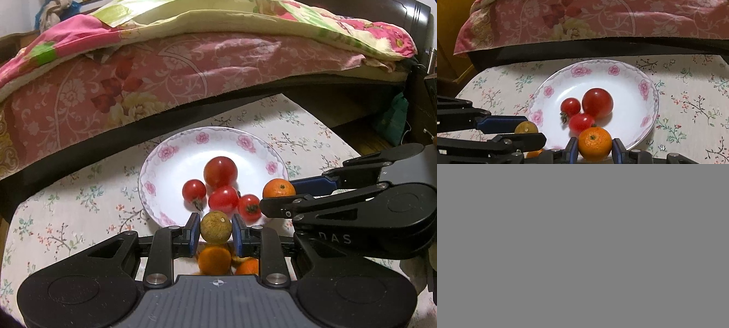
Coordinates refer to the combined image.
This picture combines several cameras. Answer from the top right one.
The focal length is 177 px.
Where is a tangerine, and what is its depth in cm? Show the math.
Position in the image: (595, 144)
Edge pixels: (594, 126), (594, 161)
Span in pixels = 161 − 126 = 35 px
True span ≈ 3.0 cm
Depth = focal length × true span ÷ span in pixels = 177 × 3.0 ÷ 35 = 15.2 cm
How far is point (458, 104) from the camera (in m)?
0.14
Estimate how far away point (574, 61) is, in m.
0.35
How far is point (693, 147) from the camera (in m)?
0.20
